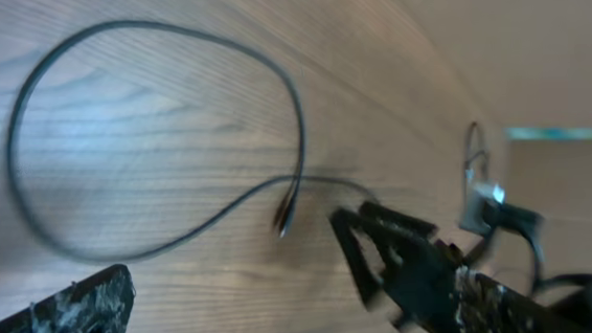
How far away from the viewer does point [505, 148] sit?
95.0 centimeters
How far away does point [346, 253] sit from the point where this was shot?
27.2 centimeters
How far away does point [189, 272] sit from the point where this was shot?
26.5 centimeters
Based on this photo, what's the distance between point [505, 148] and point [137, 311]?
101.5 centimeters
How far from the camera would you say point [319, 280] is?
38.1 centimeters
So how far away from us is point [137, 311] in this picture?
23.7 centimeters
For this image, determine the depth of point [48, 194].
19.6 centimeters
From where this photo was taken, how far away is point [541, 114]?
80.6 centimeters
